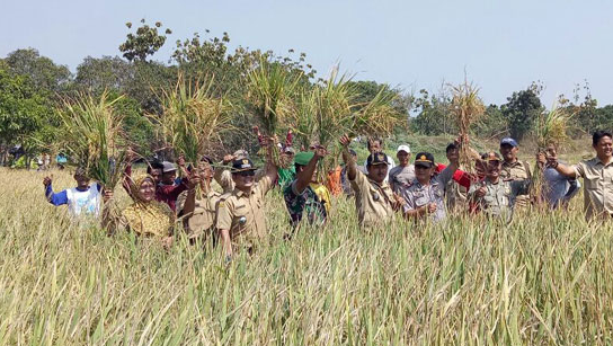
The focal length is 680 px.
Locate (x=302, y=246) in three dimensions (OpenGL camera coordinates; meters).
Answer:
(-0.03, -0.49, -4.60)

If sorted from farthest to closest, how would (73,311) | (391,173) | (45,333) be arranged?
(391,173) → (73,311) → (45,333)

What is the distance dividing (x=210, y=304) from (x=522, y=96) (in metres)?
38.9

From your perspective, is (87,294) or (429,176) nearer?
(87,294)

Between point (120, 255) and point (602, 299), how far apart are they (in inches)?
117

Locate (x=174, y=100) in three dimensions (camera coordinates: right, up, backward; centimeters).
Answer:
(-102, 55, -525)

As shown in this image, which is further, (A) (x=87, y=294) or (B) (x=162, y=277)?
(B) (x=162, y=277)

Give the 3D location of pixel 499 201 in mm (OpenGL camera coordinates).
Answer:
(1723, -251, -6090)

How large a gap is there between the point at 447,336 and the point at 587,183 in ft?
12.7

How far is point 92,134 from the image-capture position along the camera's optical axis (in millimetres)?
5117

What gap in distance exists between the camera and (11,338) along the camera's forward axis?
9.02 ft

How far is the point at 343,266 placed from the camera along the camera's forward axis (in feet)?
13.0

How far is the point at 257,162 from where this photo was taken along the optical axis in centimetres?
1392

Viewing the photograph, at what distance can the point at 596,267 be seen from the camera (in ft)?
12.3

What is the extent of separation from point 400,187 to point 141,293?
3.51m

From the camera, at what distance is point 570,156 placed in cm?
2710

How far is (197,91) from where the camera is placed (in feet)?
17.7

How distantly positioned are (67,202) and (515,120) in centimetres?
3604

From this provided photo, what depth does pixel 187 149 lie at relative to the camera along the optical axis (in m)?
5.28

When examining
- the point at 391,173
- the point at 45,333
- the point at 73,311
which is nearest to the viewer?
the point at 45,333

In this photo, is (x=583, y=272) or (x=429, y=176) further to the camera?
(x=429, y=176)

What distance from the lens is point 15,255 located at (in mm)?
4692

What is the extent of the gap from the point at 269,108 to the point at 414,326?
270 cm
